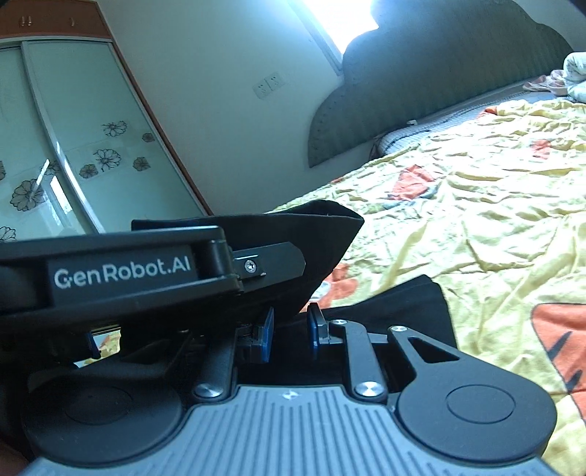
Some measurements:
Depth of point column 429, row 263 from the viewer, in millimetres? 246 millimetres
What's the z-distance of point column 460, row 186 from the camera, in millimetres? 333 millimetres
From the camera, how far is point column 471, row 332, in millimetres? 153 millimetres
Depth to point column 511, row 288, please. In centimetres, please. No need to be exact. 16 centimetres
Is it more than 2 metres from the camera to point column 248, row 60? No
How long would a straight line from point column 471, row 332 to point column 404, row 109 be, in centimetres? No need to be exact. 138 centimetres
